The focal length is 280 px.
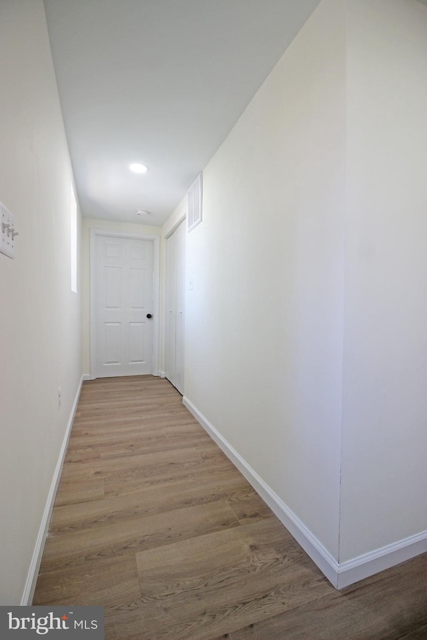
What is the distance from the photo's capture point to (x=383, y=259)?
1140 mm

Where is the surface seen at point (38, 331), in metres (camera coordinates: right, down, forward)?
(-0.78, 0.05, 1.23)

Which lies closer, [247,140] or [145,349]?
[247,140]

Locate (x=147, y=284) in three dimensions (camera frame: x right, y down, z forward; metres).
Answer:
(-1.10, -0.60, 4.61)

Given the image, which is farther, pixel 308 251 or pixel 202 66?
pixel 202 66

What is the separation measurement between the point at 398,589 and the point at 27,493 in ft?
4.96

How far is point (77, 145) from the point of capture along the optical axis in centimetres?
230

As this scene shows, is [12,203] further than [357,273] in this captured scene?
No

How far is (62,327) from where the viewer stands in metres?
2.01

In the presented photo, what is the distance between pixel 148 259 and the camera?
461 centimetres

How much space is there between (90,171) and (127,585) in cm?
315

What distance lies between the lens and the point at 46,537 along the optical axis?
52.2 inches

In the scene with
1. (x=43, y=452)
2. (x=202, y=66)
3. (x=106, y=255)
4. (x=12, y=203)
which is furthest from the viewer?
(x=106, y=255)

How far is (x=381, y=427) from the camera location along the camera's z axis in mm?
1170

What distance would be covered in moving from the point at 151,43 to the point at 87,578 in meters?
2.51

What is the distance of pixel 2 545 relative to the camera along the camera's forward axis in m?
0.76

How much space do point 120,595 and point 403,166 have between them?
208 cm

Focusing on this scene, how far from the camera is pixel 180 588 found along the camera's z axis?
43.8 inches

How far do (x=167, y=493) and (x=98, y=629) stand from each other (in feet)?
2.71

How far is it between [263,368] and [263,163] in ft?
4.01

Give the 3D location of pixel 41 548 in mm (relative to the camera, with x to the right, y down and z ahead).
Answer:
(-748, 995, 1204)

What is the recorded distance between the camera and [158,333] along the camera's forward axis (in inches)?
181

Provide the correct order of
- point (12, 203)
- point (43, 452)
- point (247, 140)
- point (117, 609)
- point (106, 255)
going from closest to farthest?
point (12, 203), point (117, 609), point (43, 452), point (247, 140), point (106, 255)
